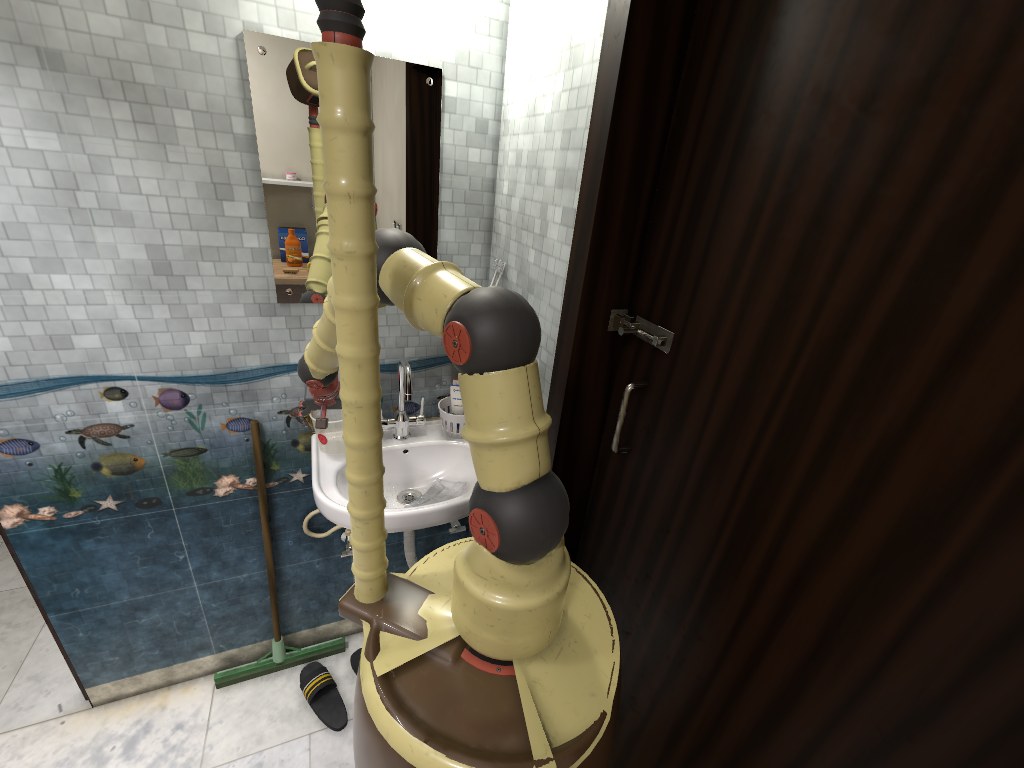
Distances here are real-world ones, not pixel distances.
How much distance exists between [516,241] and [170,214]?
757mm

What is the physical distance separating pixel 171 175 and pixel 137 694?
161.6cm

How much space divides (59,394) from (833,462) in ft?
4.96

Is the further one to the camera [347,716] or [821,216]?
[347,716]

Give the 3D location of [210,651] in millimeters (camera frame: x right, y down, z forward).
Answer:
(-1006, 893, 1478)

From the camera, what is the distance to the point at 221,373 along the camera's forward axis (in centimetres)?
112.4

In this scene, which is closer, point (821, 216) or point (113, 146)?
point (821, 216)

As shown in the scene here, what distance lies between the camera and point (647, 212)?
0.82 meters

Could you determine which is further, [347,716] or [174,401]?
[347,716]

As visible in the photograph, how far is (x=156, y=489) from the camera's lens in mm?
1185

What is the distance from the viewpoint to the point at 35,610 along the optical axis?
5.441ft

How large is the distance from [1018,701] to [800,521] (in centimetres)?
23.2

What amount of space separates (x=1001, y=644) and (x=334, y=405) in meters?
1.11

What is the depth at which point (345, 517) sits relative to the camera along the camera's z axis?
102.2 centimetres

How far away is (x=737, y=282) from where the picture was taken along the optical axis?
66.3 cm

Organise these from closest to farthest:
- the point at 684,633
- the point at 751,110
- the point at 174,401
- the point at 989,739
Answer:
1. the point at 989,739
2. the point at 751,110
3. the point at 684,633
4. the point at 174,401

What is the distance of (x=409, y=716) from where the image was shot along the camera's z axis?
0.50 metres

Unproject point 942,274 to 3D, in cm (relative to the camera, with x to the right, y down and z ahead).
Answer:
(43.3, -11.0, 44.5)

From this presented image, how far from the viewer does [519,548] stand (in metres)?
0.51

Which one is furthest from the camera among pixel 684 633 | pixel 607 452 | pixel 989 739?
pixel 607 452

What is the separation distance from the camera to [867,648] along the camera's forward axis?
53.7 cm

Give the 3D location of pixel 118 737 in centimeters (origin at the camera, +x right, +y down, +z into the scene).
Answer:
(-118.6, 106.6, 133.6)

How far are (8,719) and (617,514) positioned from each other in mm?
1946
